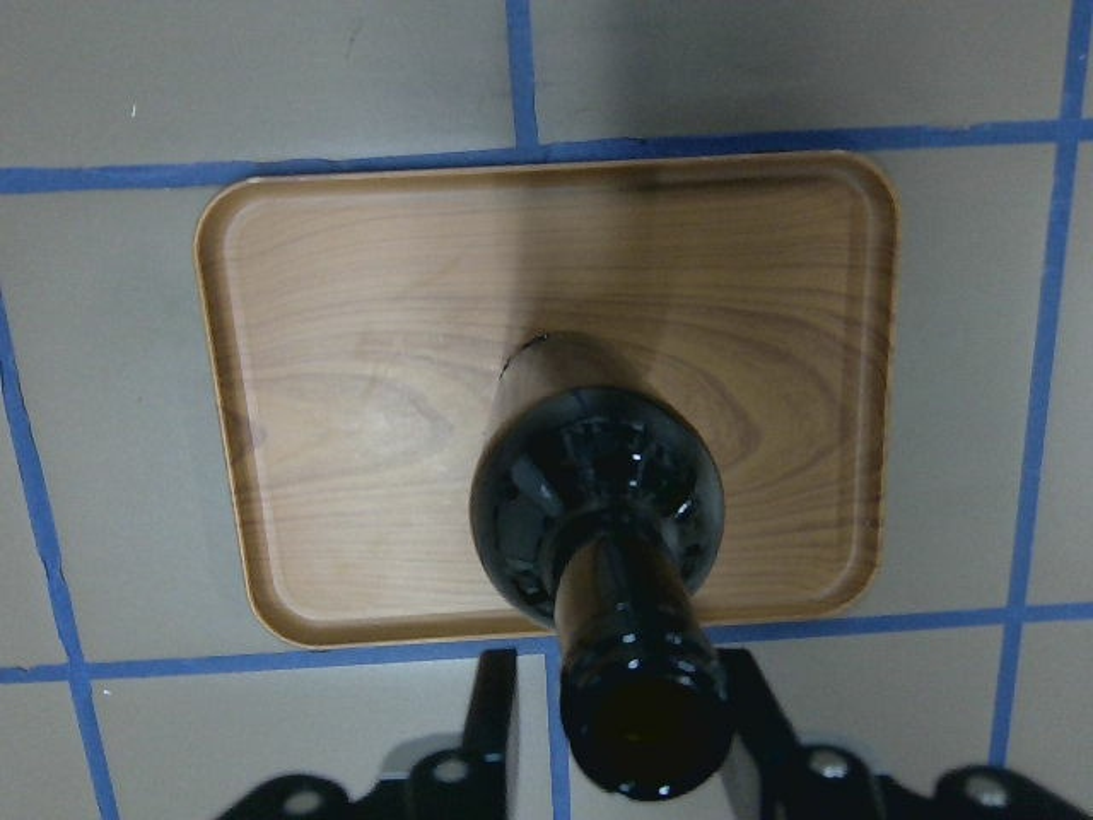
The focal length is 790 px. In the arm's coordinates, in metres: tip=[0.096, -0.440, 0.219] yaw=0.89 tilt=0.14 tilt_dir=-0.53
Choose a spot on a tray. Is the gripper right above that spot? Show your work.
Tray: pixel (369, 298)
Where the gripper would land: (612, 696)
Offset right in the picture ≈ -0.088 m
Offset up in the picture ≈ 0.060 m
Picture right, in the arm's axes = (cos(yaw), sin(yaw)) = (cos(0.89), sin(0.89)) = (0.629, 0.777)
Picture up, in the arm's axes = (-sin(yaw), cos(yaw)) = (-0.777, 0.629)
Move = offset right × picture right + offset up × picture up = -0.088 × (0.629, 0.777) + 0.060 × (-0.777, 0.629) = (-0.102, -0.031) m
Goal = tip + move = (0.096, -0.440) + (-0.102, -0.031) = (-0.006, -0.471) m
Length of the move = √((-0.102)² + (-0.031)²) = 0.107 m
Lined up (within 0.02 m)? 0.107 ≥ 0.02, so no
